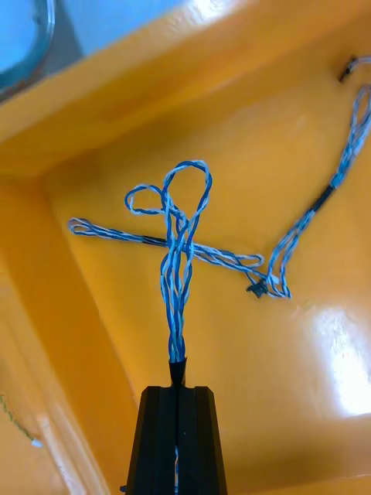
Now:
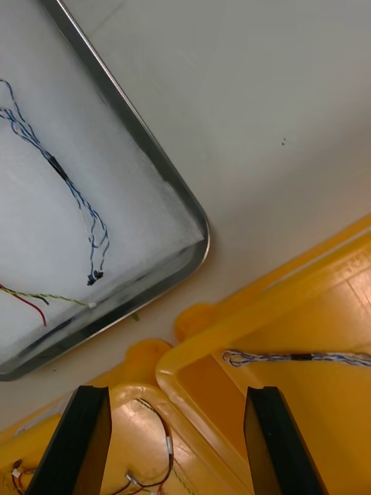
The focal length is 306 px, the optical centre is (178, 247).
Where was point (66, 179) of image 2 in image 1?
out of view
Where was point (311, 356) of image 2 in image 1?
[165, 243]
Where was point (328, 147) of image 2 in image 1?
out of view
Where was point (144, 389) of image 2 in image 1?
out of view
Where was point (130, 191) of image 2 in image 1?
out of view
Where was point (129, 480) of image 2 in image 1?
out of view
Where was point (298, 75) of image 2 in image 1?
out of view
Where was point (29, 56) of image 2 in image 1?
out of view
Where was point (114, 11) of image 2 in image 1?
out of view
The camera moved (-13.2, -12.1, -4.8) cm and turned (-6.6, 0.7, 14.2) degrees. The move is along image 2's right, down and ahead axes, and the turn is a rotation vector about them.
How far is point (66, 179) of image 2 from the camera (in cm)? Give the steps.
Match in image 1: out of view, so can't triangulate
Estimated depth ≈ 24.0 cm
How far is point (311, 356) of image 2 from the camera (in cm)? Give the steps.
Match in image 1: (165, 243)
Lens distortion: small
Without the rotation = (165, 243) rotated by (6.6, -0.7, -14.2) degrees = (156, 212)
Parallax in x = 156 − 311 = -155 px
Pixels from centre = 156 − 178 = -22 px
Depth = (focal length × move right − pixels from centre × move ahead) / parallax = (306 × (-13.2) − (-22) × (-4.8)) / (-155) = (-4039.2 − 105.6) / (-155) = -4144.8 / (-155) = 26.7 cm
